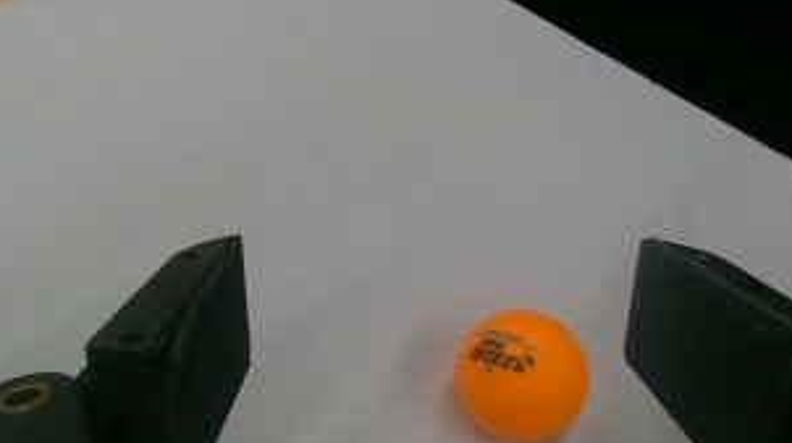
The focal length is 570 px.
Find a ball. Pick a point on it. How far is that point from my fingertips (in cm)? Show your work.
Where the fingertips would meet: at (431, 277), depth ≈ 11.2 cm
Ball: at (523, 376), depth ≈ 15.8 cm
Ahead = object depth - fingertip depth = 15.8 - 11.2 = 4.6 cm
Right of the fingertips ≈ 3.0 cm
Down from the fingertips ≈ 2.8 cm
Total distance = sqrt(ahead^2 + right^2 + down^2) = sqrt(4.6^2 + 3.0^2 + 2.8^2) = 6.2 cm
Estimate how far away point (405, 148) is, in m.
0.253
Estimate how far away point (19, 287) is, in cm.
18.5
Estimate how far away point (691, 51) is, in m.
0.414
